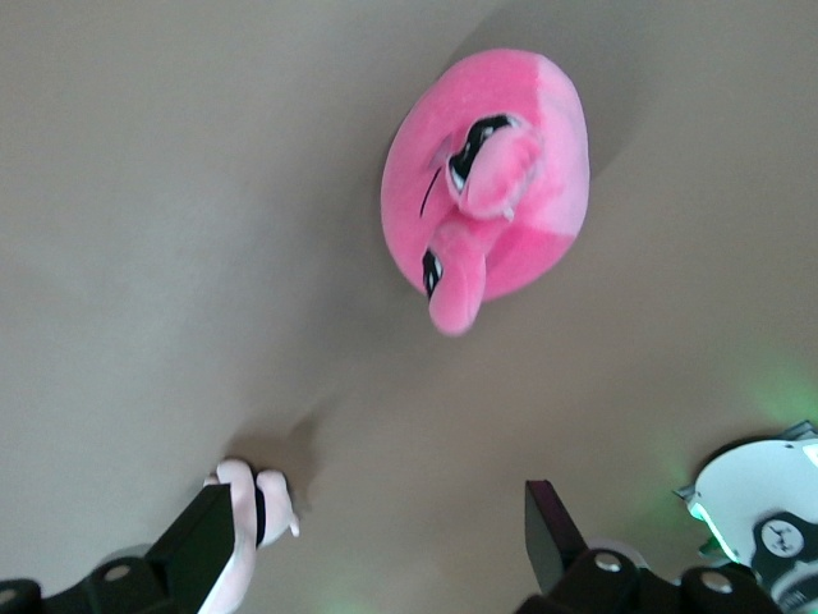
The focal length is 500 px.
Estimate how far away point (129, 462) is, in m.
0.650
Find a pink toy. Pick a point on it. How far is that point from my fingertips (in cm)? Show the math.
Where the fingertips would meet: pixel (379, 489), depth ≈ 16.4 cm
Pink toy: pixel (483, 191), depth ≈ 25.8 cm
Forward = object depth − fingertip depth = 25.8 − 16.4 = 9.4 cm
Right of the fingertips ≈ 4.8 cm
Down from the fingertips ≈ -12.1 cm
Distance = √(forward² + right² + down²) = √(9.4² + 4.8² + (-12.1)²) = 16.1 cm
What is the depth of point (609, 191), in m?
0.447
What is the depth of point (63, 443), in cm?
62.9
